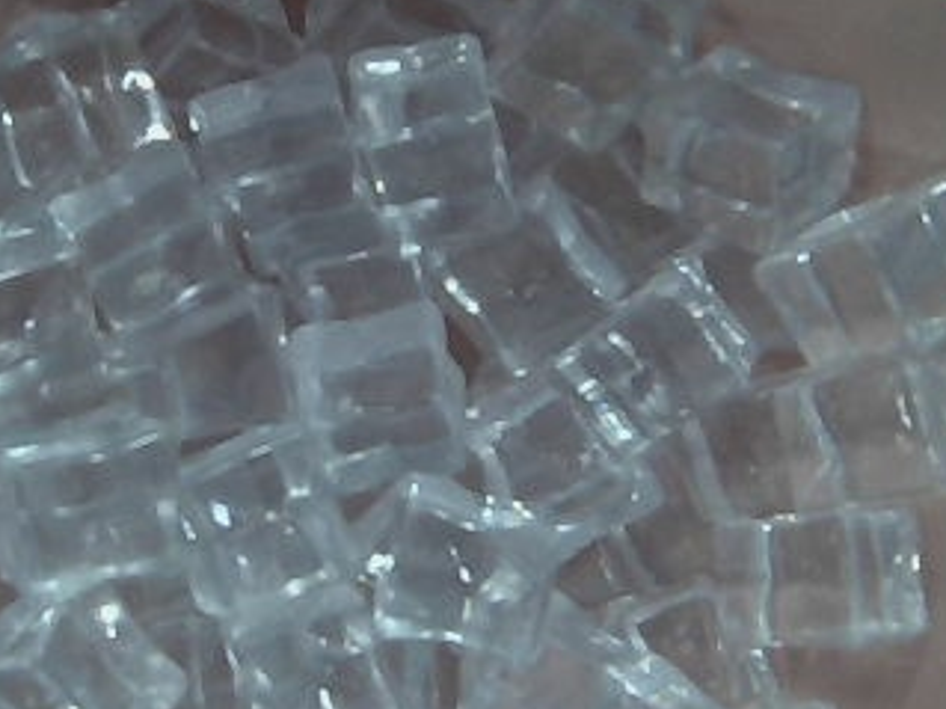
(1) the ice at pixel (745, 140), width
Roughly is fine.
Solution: 3 cm
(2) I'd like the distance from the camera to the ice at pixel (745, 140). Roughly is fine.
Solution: 20 cm
